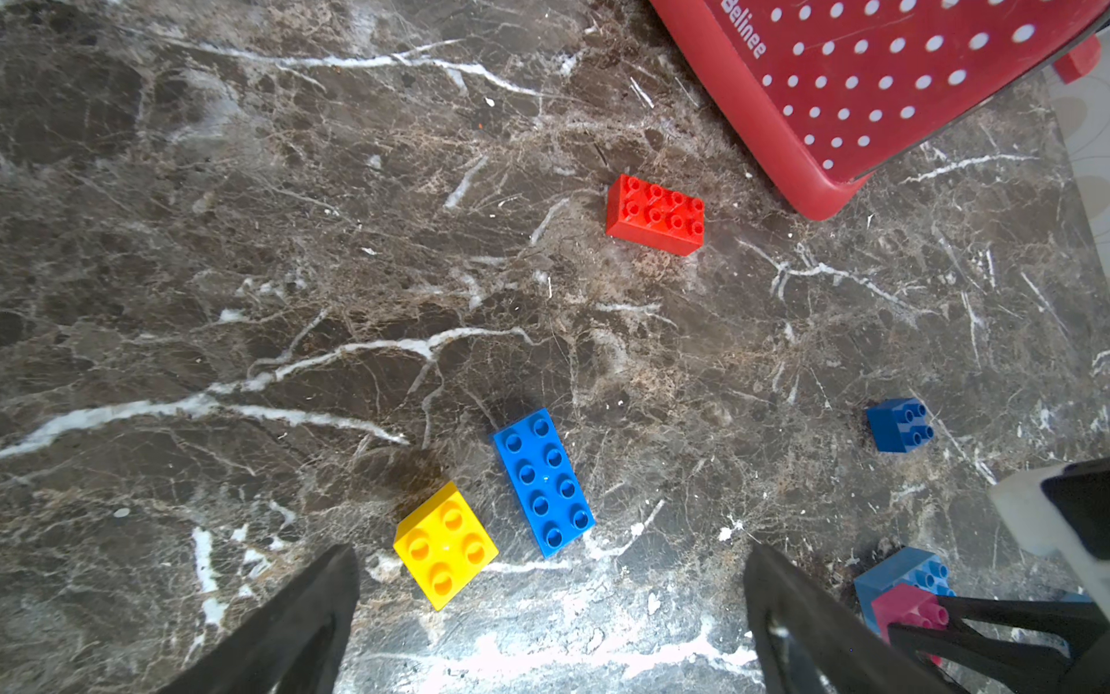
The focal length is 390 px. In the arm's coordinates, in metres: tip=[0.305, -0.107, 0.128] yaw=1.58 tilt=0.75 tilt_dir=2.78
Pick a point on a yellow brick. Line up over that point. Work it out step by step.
Yellow brick: at (446, 544)
Spot straight below the gripper: (479, 499)
Offset right in the image: about -0.019 m
Offset up in the image: about -0.011 m
Image right, in the arm's axes = (cos(yaw), sin(yaw)) = (cos(1.58), sin(1.58)) = (-0.009, 1.000)
Image up, in the arm's axes = (-sin(yaw), cos(yaw)) = (-1.000, -0.009)
Move = offset right * image right + offset up * image up = -0.019 * (-0.009, 1.000) + (-0.011) * (-1.000, -0.009) = (0.011, -0.019) m
New position = tip + move = (0.305, -0.107) + (0.011, -0.019) = (0.316, -0.126) m
Distance to move = sqrt(0.011^2 + (-0.019)^2) = 0.022 m
Lined up to begin with (within 0.02 m)? 0.022 >= 0.02, so no
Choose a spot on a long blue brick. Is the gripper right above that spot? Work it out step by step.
Long blue brick: at (544, 480)
Spot straight below the gripper: (479, 499)
Offset right in the image: about 0.030 m
Offset up in the image: about 0.010 m
Image right, in the arm's axes = (cos(yaw), sin(yaw)) = (cos(1.58), sin(1.58)) = (-0.009, 1.000)
Image up, in the arm's axes = (-sin(yaw), cos(yaw)) = (-1.000, -0.009)
Move = offset right * image right + offset up * image up = 0.030 * (-0.009, 1.000) + 0.010 * (-1.000, -0.009) = (-0.010, 0.030) m
New position = tip + move = (0.305, -0.107) + (-0.010, 0.030) = (0.295, -0.077) m
Distance to move = sqrt((-0.010)^2 + 0.030^2) = 0.032 m
Lined up (within 0.02 m)? 0.032 >= 0.02, so no
